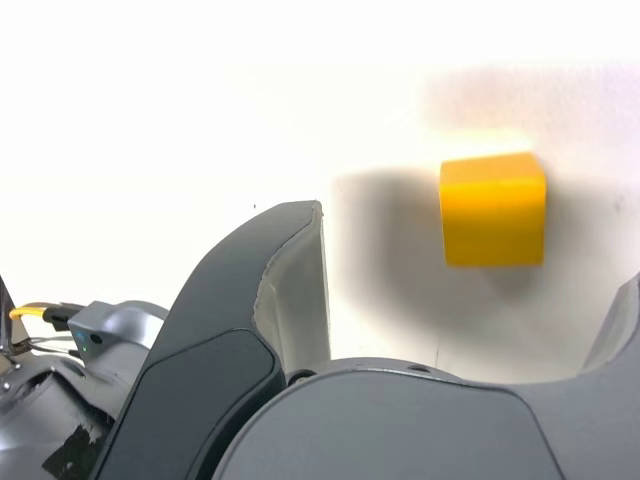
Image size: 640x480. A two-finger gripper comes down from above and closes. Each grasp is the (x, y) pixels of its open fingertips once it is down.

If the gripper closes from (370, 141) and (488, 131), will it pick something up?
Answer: No

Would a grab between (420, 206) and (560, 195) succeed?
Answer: Yes

